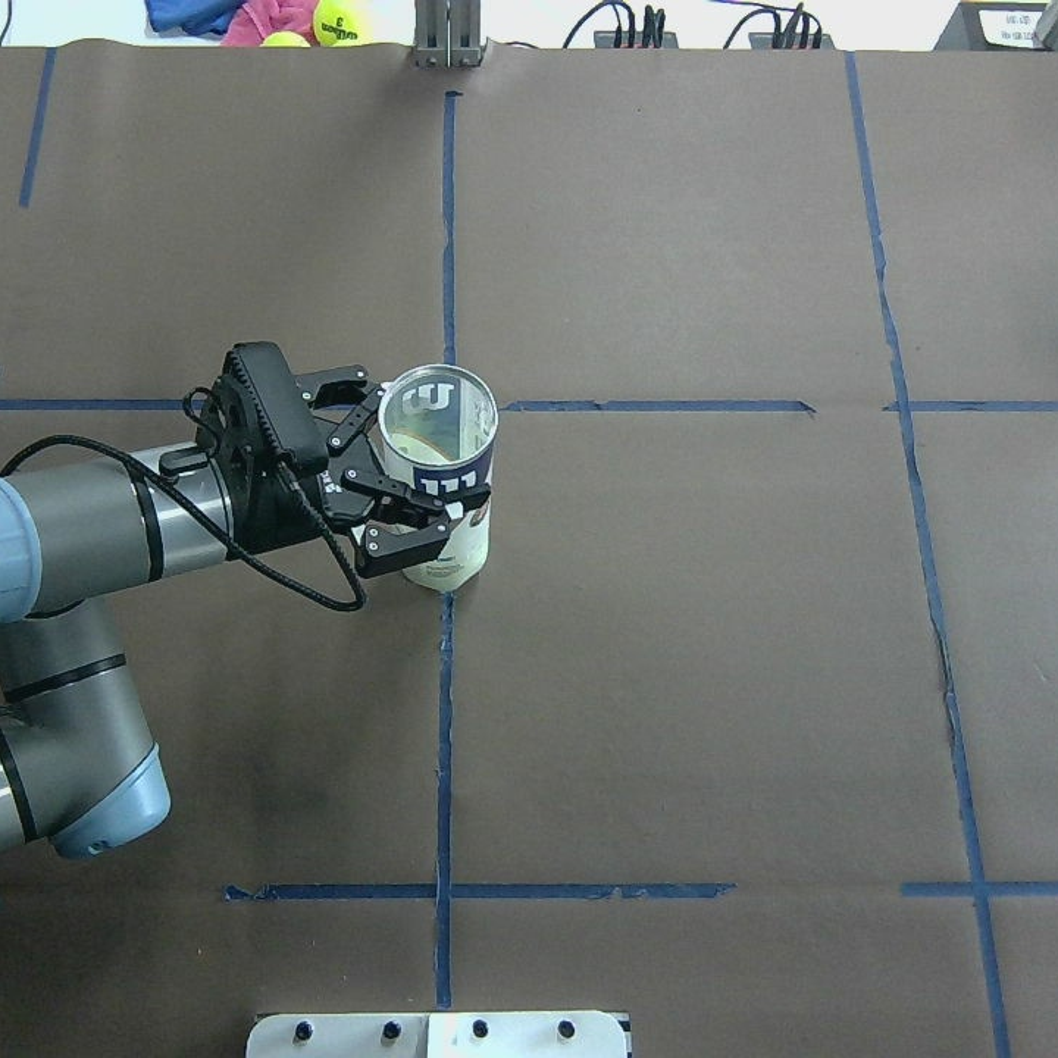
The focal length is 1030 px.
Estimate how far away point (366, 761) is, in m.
0.789
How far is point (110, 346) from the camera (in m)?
0.913
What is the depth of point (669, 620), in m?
0.828
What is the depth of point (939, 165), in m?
0.988
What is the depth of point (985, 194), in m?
0.981
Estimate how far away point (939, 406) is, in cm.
89.9
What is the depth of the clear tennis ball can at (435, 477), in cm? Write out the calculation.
Endpoints: (382, 477), (488, 477)
Real size ~ 6.9 cm
Size in the image = 488 - 382 = 106 px
Distance from the camera = focal length * real size / size in the image = 1030 * 6.9 / 106 = 67.0 cm
